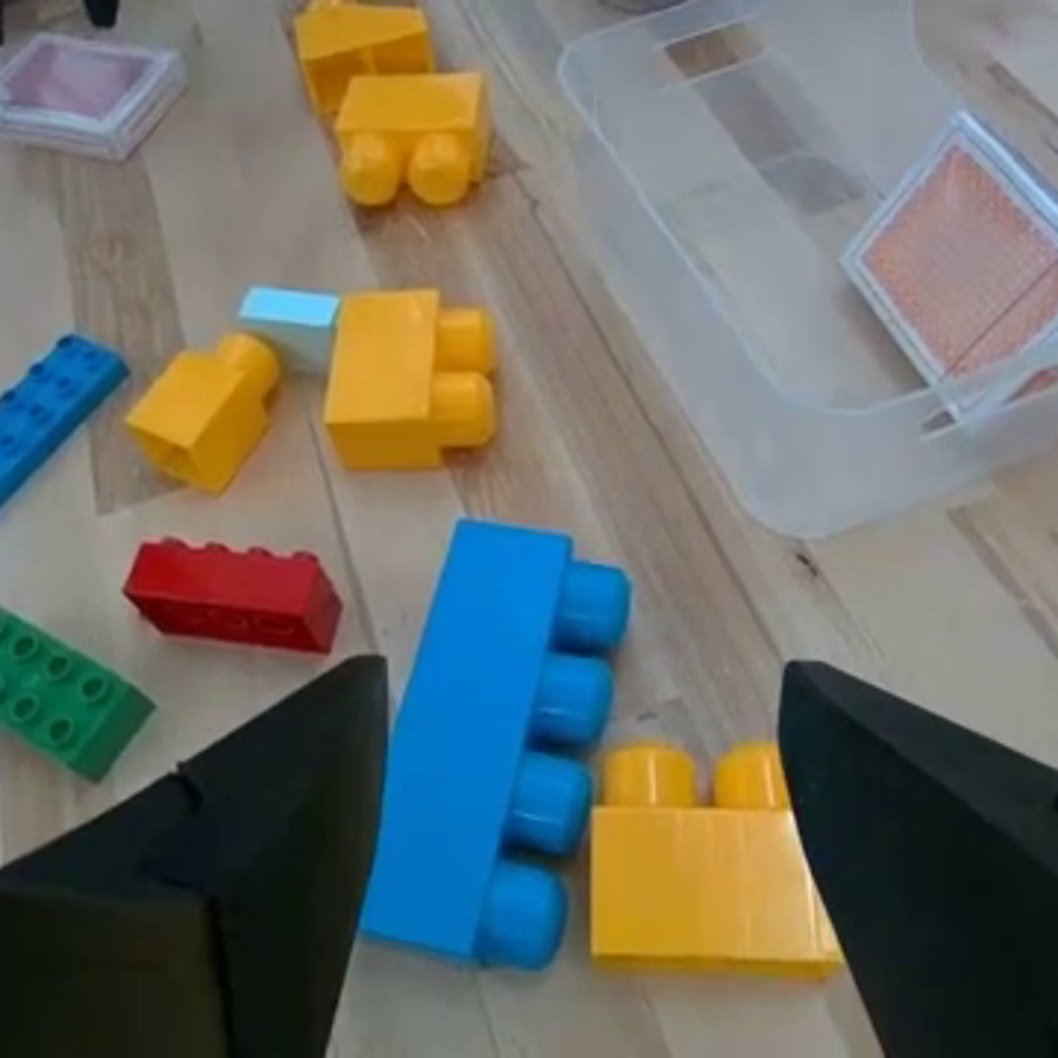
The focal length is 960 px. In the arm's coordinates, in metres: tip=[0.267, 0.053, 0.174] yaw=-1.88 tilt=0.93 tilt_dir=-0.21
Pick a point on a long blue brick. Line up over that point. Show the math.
Long blue brick: pixel (498, 736)
Where the gripper would land: (618, 941)
Error right in the image ≈ -0.031 m
Error up in the image ≈ 0.055 m
Image right, in the arm's axes = (cos(yaw), sin(yaw)) = (cos(-1.88), sin(-1.88)) = (-0.304, -0.953)
Image up, in the arm's axes = (-sin(yaw), cos(yaw)) = (0.953, -0.304)
Move = error right × image right + error up × image up = -0.031 × (-0.304, -0.953) + 0.055 × (0.953, -0.304) = (0.062, 0.013) m
New position = tip + move = (0.267, 0.053) + (0.062, 0.013) = (0.329, 0.066) m
Distance to move = √(0.062² + 0.013²) = 0.063 m
Lined up before moving (within 0.02 m)? 0.063 ≥ 0.02, so no
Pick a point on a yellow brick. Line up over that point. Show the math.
Yellow brick: pixel (706, 865)
Where the gripper would land: (618, 941)
Error right in the image ≈ 0.024 m
Error up in the image ≈ 0.017 m
Image right, in the arm's axes = (cos(yaw), sin(yaw)) = (cos(-1.88), sin(-1.88)) = (-0.304, -0.953)
Image up, in the arm's axes = (-sin(yaw), cos(yaw)) = (0.953, -0.304)
Move = error right × image right + error up × image up = 0.024 × (-0.304, -0.953) + 0.017 × (0.953, -0.304) = (0.009, -0.028) m
New position = tip + move = (0.267, 0.053) + (0.009, -0.028) = (0.276, 0.025) m
Distance to move = √(0.009² + (-0.028)²) = 0.029 m
Lined up before moving (within 0.02 m)? 0.029 ≥ 0.02, so no
